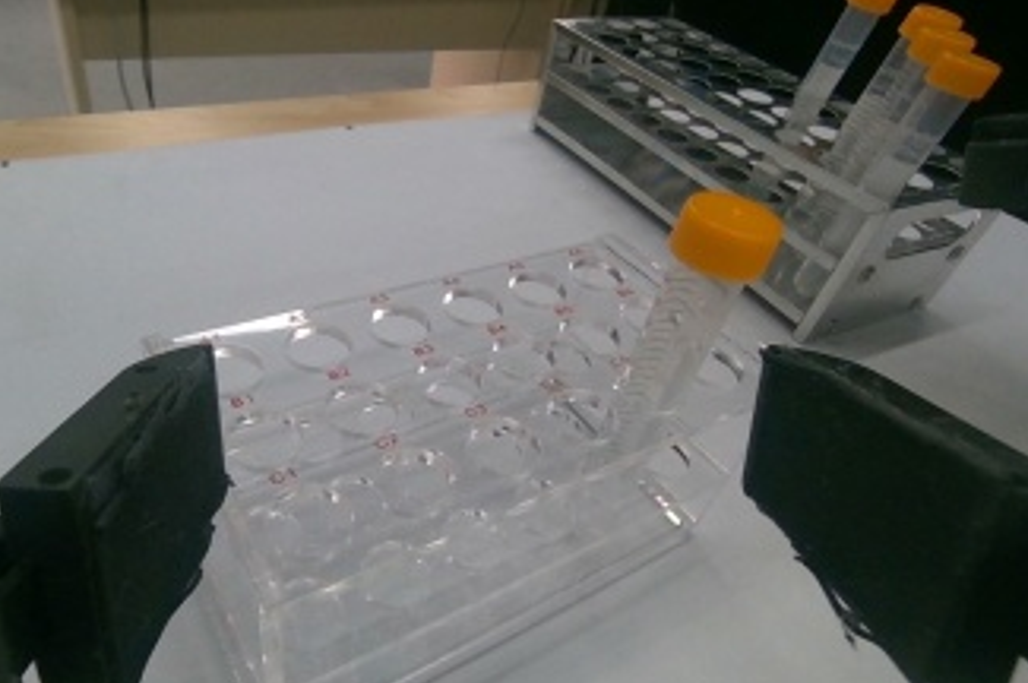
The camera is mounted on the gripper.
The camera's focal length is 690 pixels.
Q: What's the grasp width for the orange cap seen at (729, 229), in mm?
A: Approximately 20 mm.
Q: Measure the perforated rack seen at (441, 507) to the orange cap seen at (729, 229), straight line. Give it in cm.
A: Just about 8.3 cm.
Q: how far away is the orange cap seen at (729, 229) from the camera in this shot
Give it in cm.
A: Estimated at 14.1 cm.
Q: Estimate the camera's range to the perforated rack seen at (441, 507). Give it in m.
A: It's roughly 0.145 m from the lens.
